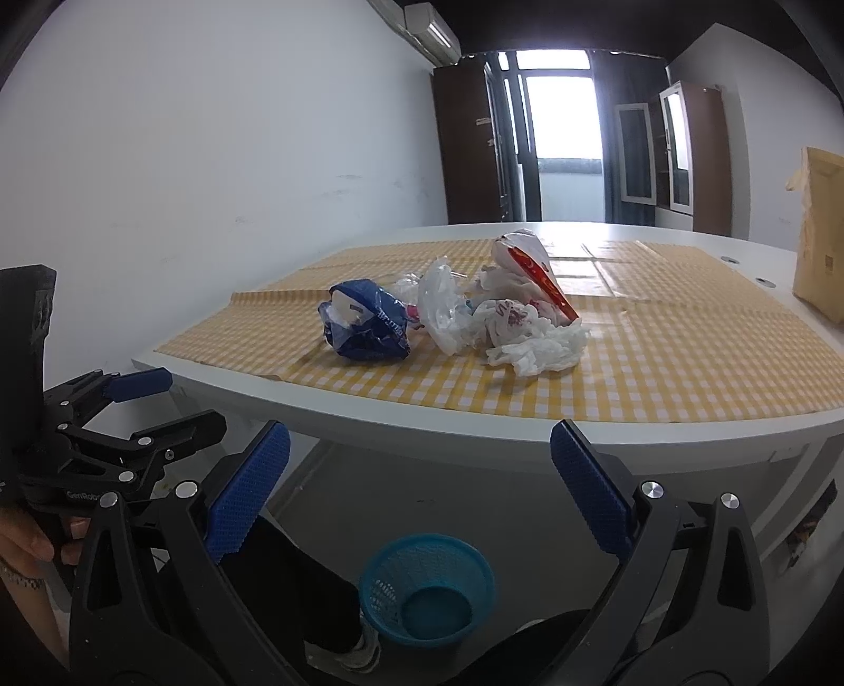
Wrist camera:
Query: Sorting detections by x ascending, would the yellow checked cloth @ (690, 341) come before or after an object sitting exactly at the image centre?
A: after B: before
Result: A
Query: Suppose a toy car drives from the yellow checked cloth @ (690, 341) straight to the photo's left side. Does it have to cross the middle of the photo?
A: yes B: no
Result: A
